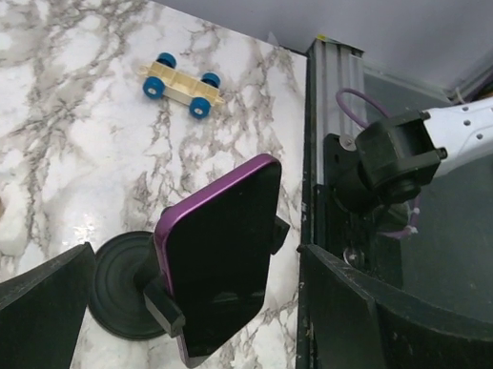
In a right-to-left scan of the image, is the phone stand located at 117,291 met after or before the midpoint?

After.

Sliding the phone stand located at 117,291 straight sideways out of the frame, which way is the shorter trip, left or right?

Left.

